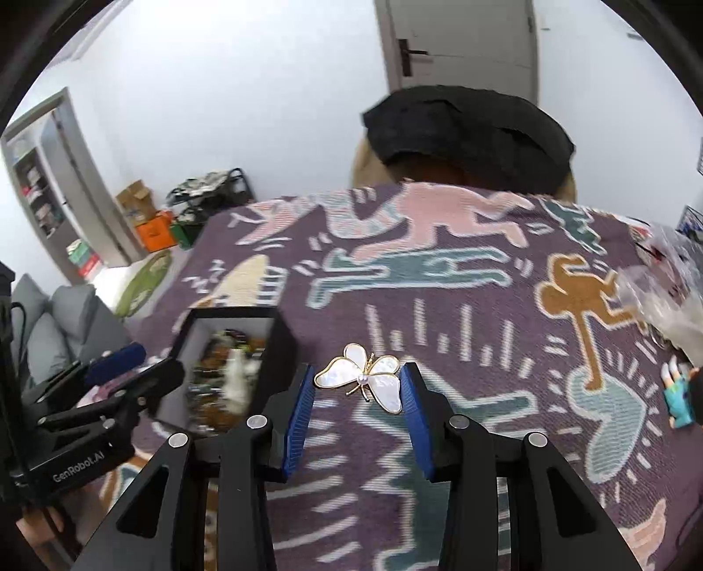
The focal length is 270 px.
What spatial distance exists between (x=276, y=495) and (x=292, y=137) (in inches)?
68.46

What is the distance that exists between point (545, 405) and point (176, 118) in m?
2.23

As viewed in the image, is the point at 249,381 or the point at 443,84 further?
the point at 443,84

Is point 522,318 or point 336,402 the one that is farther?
point 522,318

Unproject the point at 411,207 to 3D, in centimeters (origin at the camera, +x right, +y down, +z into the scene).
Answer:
(8.1, -13.7, 36.9)

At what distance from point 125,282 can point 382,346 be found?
2.73m

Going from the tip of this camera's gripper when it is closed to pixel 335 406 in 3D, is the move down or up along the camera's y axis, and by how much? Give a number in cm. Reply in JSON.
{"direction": "down", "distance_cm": 4.9}

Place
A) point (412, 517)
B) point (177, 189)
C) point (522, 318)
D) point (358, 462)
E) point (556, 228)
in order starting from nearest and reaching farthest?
point (412, 517) < point (358, 462) < point (522, 318) < point (556, 228) < point (177, 189)

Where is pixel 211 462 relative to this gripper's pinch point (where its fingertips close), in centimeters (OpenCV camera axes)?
(-4.1, 0.8, -7.1)

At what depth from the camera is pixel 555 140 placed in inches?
14.96

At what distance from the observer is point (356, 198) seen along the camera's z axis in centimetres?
39.5

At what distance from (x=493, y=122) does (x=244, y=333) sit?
23.47 inches

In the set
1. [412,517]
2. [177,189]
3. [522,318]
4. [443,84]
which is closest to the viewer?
[412,517]

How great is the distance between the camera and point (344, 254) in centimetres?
33.8

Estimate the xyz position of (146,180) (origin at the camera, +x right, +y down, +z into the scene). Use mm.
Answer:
(-1797, -1046, 1628)

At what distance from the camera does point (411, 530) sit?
0.14 m

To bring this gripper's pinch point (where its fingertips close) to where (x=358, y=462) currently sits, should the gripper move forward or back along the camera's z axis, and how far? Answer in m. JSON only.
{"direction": "forward", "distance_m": 0.049}

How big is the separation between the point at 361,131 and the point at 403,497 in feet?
5.45

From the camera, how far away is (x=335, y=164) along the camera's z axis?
61.02 inches

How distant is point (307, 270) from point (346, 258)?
0.05 m

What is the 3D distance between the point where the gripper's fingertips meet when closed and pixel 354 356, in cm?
1.2

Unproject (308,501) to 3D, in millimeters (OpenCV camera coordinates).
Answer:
(-36, 149, 160)

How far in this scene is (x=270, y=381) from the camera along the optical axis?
0.19m

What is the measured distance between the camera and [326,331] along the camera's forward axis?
0.26 metres

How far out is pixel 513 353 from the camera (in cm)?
21.3

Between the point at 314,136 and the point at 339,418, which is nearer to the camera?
the point at 339,418

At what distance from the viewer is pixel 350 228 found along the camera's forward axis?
14.72 inches
